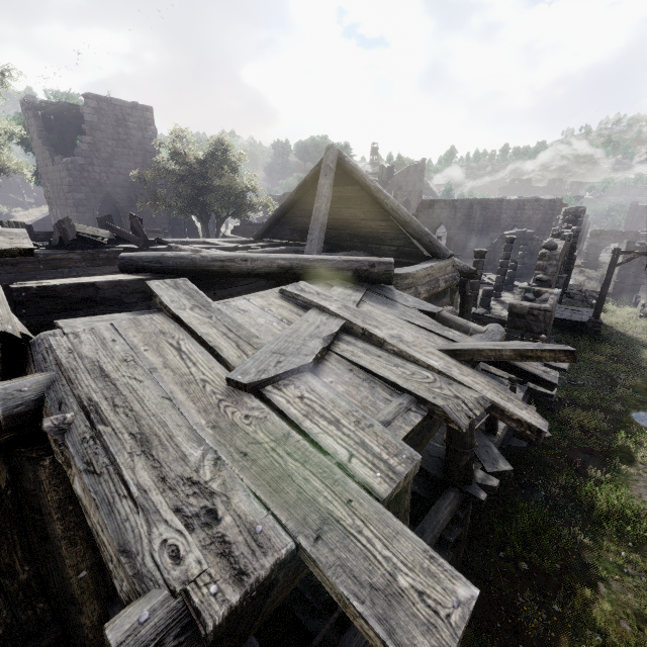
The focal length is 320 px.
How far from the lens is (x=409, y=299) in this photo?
5.12m

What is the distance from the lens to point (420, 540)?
170cm

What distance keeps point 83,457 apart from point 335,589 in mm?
1556

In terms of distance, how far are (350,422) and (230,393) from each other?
0.90 metres

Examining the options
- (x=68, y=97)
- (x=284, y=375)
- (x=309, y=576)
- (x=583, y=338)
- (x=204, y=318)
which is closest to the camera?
(x=284, y=375)

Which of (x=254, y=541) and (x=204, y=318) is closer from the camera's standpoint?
(x=254, y=541)

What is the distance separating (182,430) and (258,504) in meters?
0.72

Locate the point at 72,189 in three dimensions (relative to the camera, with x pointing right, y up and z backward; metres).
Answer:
(-15.76, 8.40, -20.30)

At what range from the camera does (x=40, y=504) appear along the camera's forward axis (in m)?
2.82

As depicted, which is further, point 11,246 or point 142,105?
point 142,105

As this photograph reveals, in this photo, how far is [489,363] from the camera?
12.3 ft

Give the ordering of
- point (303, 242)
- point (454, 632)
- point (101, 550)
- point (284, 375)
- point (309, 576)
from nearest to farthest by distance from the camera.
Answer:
1. point (454, 632)
2. point (101, 550)
3. point (284, 375)
4. point (309, 576)
5. point (303, 242)

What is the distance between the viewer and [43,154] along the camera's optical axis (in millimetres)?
21641

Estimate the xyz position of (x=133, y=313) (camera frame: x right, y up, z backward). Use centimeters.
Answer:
(-201, 10, -342)

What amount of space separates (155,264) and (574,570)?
31.7ft

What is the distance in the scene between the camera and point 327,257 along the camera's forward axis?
5.43 metres

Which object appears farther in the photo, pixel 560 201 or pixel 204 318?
pixel 560 201

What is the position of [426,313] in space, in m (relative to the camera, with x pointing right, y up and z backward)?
(1.54, 0.14, -4.86)

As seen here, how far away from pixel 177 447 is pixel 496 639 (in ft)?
21.4

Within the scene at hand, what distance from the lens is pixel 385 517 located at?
1776 millimetres

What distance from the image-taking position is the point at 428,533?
4.52 metres

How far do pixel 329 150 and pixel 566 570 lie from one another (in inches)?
469

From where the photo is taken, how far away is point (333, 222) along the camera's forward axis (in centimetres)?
1141
